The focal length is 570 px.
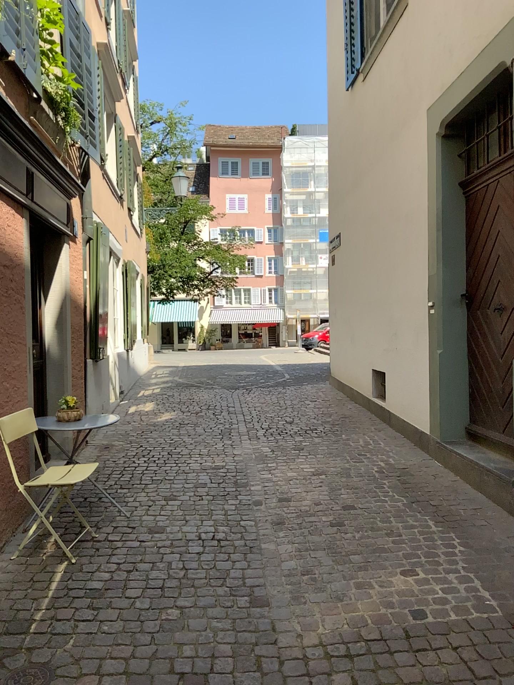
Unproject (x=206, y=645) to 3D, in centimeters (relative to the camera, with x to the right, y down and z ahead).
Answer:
(-22, 130, 244)

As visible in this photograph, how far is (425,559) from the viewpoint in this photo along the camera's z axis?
3158mm

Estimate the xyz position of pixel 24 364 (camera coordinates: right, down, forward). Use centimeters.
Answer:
(-156, 16, 382)

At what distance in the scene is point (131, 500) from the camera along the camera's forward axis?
13.6 ft

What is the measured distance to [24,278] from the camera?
3.83m

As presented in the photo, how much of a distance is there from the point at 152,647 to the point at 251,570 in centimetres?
81

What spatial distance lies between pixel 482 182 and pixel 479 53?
3.29 ft

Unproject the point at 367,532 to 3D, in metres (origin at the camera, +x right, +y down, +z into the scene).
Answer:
(0.68, 1.19, 3.55)

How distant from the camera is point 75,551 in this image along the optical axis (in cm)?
328

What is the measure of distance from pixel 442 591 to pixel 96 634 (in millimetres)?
1642

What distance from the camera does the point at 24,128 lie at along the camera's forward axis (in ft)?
12.3

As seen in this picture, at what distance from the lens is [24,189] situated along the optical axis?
381 cm

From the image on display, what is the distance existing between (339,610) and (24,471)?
205 cm

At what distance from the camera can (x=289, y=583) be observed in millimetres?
2953

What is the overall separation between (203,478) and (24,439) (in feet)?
5.38

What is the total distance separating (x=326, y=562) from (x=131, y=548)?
3.73 ft

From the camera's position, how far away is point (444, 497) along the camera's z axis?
409 centimetres

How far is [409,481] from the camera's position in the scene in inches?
175
